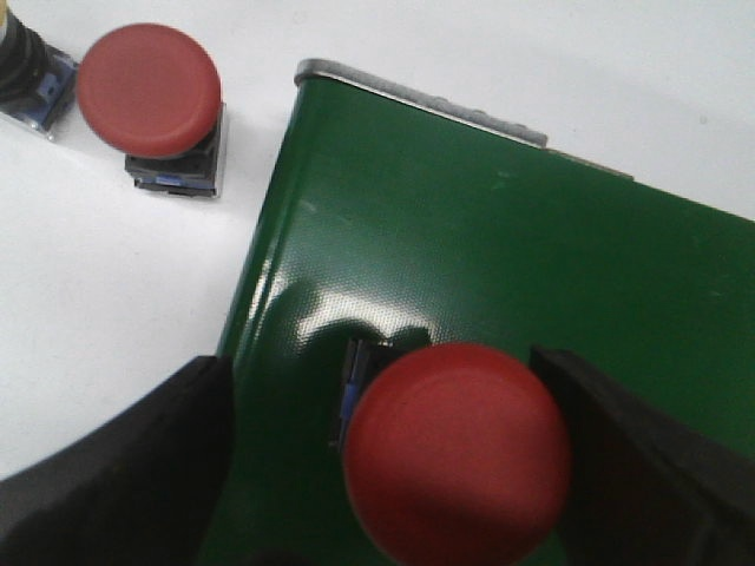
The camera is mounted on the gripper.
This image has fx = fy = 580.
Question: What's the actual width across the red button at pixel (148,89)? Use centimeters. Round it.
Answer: Best guess: 4 centimeters.

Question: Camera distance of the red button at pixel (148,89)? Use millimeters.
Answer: Estimated at 161 millimeters.

